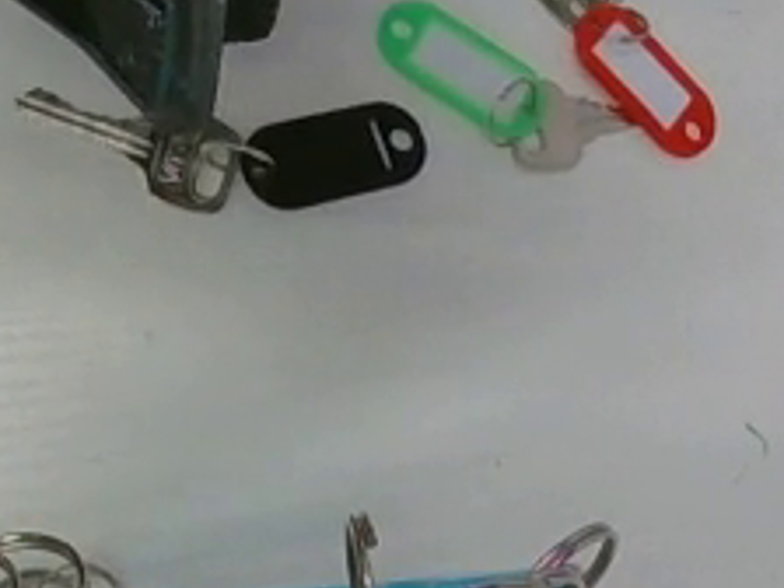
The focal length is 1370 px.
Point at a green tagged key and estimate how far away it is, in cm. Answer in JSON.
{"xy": [432, 50], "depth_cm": 34.9}
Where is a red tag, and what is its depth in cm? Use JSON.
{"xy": [621, 47], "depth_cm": 36.4}
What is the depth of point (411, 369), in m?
0.334
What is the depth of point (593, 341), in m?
0.350
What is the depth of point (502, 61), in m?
0.353
